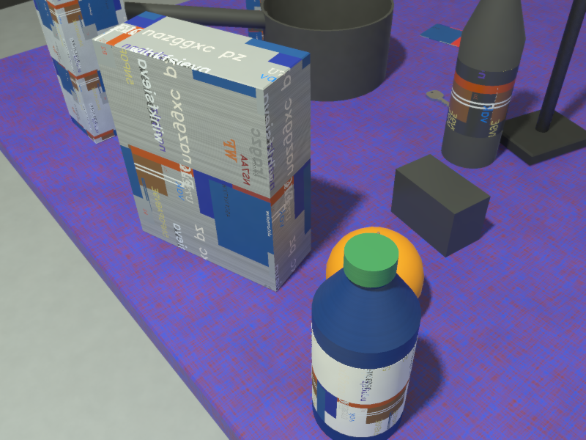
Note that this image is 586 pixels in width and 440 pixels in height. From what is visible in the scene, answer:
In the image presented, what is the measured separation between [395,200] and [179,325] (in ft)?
0.782

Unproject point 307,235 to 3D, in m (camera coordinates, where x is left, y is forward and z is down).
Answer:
(-0.013, 0.524, 0.014)

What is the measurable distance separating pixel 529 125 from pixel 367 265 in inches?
17.44

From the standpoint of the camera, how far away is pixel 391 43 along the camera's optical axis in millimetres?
865

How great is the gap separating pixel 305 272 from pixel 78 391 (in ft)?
3.359

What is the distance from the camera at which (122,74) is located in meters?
0.443

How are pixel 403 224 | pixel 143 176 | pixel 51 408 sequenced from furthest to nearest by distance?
pixel 51 408, pixel 403 224, pixel 143 176

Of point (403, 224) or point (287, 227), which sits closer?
point (287, 227)

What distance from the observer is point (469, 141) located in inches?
24.06

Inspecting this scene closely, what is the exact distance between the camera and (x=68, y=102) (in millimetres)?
695

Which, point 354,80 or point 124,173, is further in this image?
point 354,80

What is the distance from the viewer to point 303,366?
17.73 inches

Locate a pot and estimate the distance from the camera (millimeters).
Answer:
(331, 51), 698 millimeters

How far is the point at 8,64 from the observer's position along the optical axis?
843 mm

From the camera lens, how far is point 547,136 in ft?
2.131

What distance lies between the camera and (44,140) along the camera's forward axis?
2.277ft

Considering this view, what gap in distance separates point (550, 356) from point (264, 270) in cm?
23.7

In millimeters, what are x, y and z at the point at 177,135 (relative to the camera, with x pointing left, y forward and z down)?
(90, 451, -66)

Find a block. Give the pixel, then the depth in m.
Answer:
(439, 204), 0.512 m
